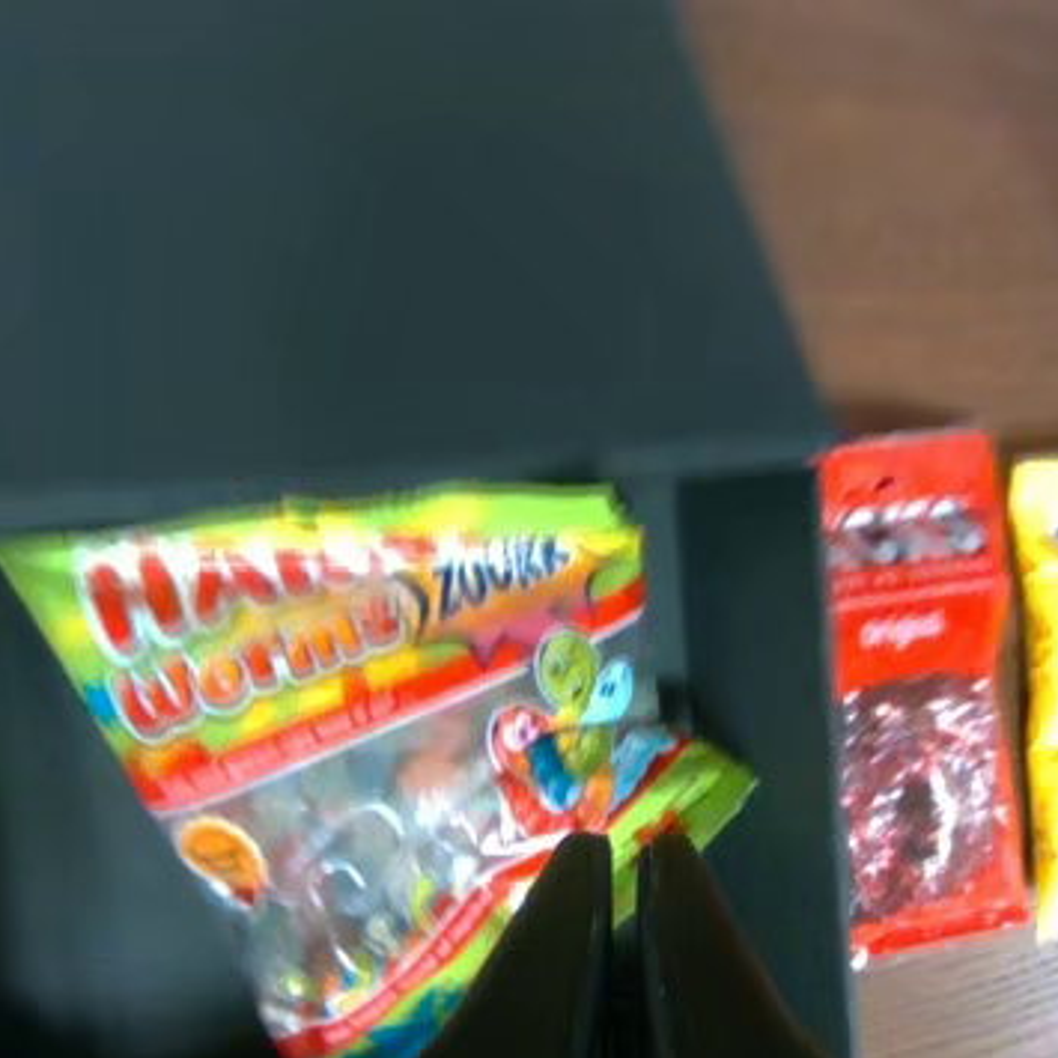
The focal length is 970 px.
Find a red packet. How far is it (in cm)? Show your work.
Position in the image: (913, 502)
Opposite edges: (908, 435), (940, 937)
Apparent span = sqrt((940 - 908)^2 + (937 - 435)^2) = 503 px
Physical span ≈ 16.3 cm
Distance = focal length * physical span / apparent span = 970 * 16.3 / 503 = 31.4 cm
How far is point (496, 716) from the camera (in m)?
0.243
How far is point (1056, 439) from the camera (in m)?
0.355
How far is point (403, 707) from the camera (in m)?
0.236
